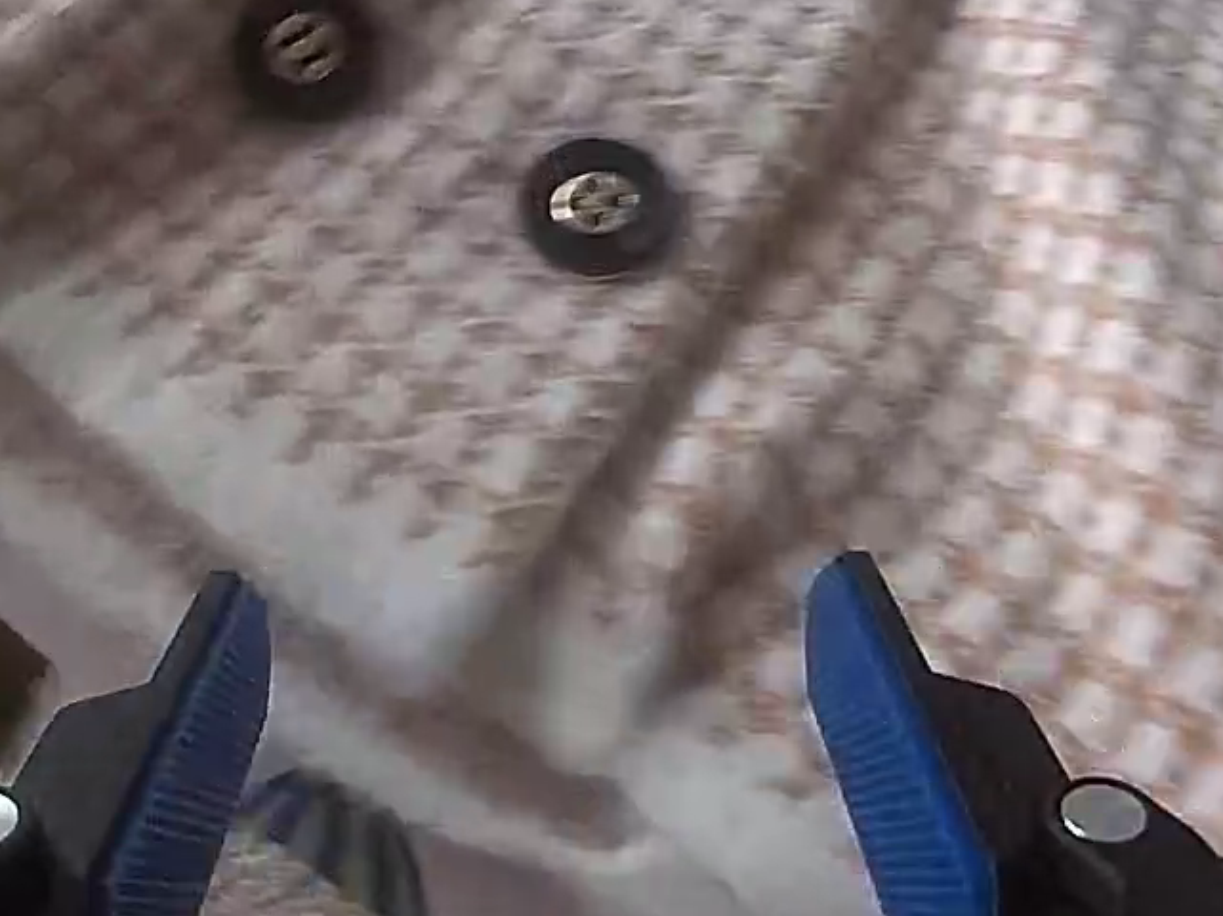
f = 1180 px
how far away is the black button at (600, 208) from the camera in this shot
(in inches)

8 in

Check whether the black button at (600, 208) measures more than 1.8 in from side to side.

No

